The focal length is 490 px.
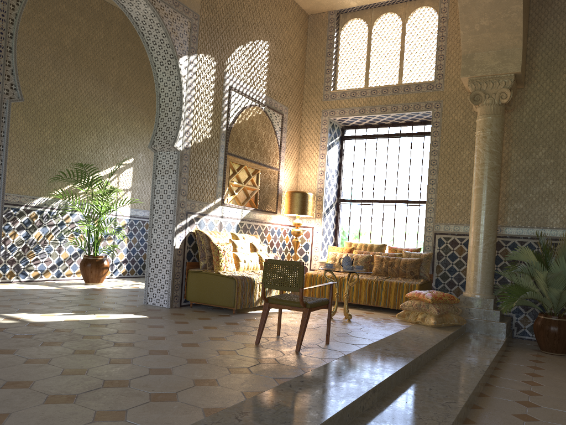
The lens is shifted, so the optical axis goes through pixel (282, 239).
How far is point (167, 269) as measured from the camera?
9664 mm

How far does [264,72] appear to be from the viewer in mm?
12149

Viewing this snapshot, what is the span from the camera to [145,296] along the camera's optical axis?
32.5 feet

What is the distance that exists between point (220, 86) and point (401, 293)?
608 cm

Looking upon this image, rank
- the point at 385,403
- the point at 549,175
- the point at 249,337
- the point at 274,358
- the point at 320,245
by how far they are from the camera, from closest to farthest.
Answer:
the point at 385,403, the point at 274,358, the point at 249,337, the point at 549,175, the point at 320,245

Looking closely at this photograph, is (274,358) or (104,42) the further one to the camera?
(104,42)

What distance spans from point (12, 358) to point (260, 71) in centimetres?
892

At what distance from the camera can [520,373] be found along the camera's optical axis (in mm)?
7765

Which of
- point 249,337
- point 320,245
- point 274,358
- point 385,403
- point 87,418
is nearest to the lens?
point 87,418

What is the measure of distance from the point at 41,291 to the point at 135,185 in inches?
212

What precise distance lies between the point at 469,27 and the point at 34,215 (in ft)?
36.8

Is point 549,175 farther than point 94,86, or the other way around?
point 94,86

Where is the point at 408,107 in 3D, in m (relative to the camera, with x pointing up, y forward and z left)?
(3.38, 12.51, -3.20)

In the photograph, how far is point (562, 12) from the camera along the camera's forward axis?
10888 mm

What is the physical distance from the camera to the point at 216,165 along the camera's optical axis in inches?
421

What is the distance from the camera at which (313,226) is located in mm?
13696

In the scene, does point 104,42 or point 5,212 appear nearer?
point 5,212

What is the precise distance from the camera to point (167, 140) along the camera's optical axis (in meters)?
9.62

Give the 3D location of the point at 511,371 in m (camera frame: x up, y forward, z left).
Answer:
(-2.12, 7.90, -3.68)

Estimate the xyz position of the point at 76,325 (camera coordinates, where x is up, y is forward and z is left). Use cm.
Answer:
(-128, 735, 311)

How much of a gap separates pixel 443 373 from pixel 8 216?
34.6ft

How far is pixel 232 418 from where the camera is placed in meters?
3.97

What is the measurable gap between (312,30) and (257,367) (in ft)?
36.8
